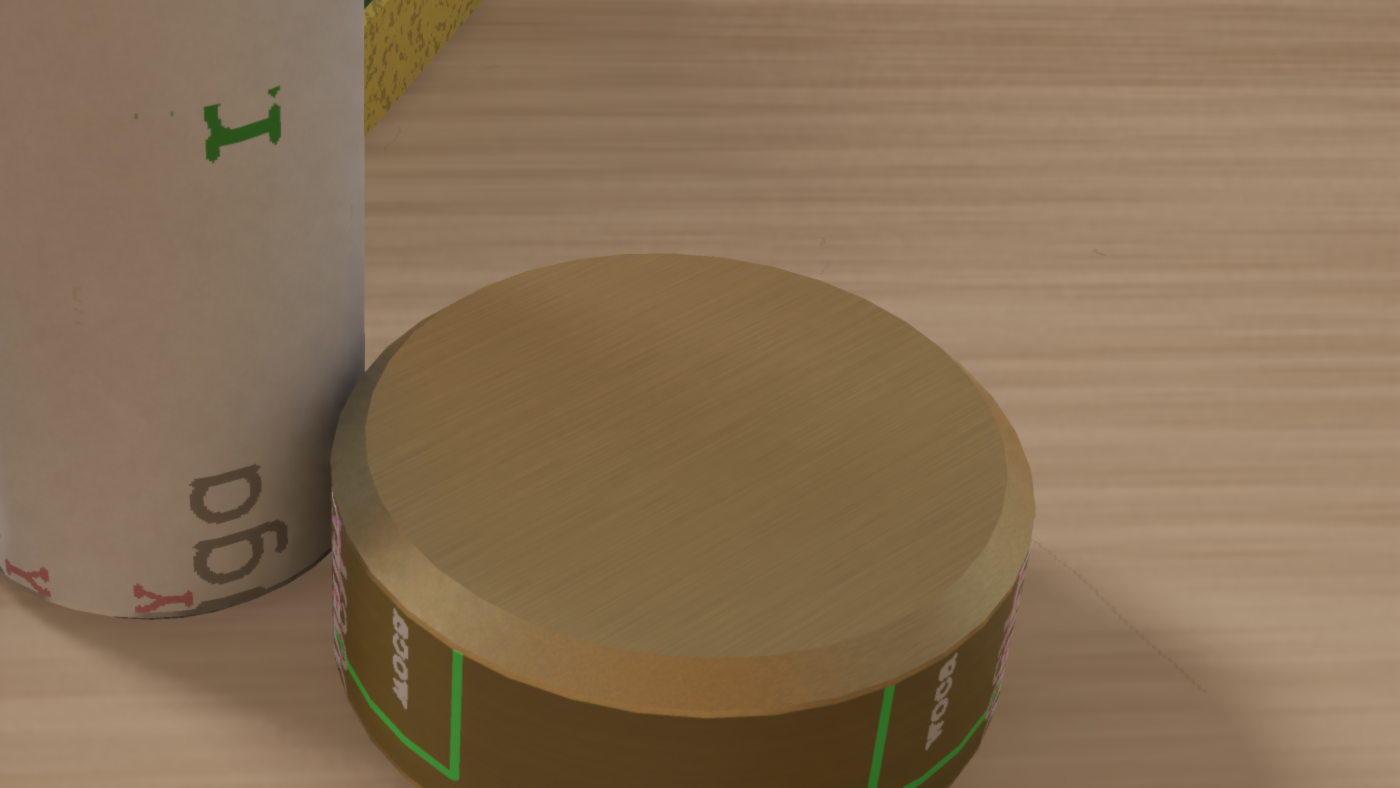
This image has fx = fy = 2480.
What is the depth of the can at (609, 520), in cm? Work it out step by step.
Actual span ≈ 8.3 cm
Edges: (331, 520), (1034, 520)
Span in pixels = 1034 - 331 = 703 px
Depth = focal length × actual span / span in pixels = 2480 × 8.3 / 703 = 29.3 cm
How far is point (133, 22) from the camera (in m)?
0.259
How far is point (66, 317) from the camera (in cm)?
28.2
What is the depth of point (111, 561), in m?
0.304
